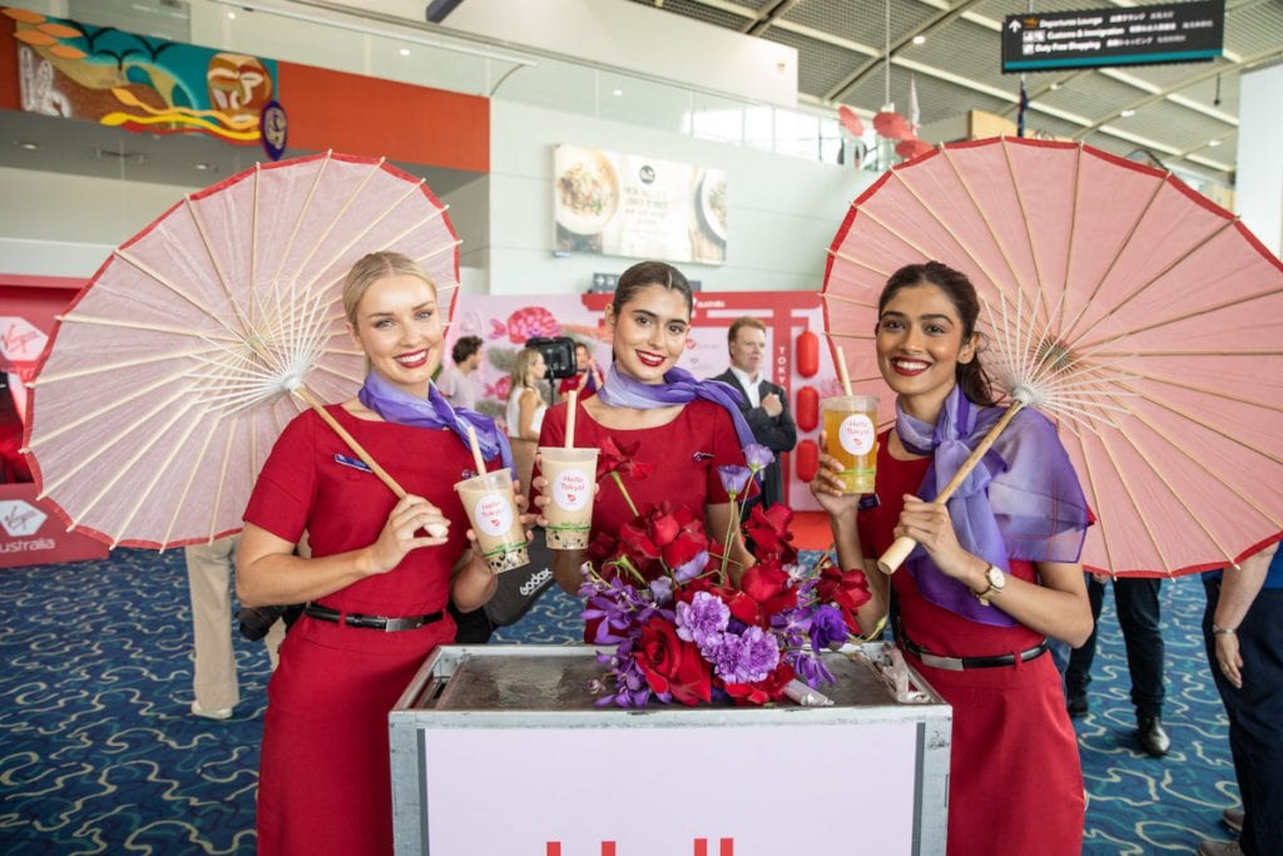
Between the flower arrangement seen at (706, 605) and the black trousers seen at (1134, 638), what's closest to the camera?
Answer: The flower arrangement
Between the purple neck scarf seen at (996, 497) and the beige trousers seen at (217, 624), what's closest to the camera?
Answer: The purple neck scarf
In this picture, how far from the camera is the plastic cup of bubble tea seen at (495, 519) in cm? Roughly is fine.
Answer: 163 cm
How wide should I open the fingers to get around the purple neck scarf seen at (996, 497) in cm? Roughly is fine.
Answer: 26 cm
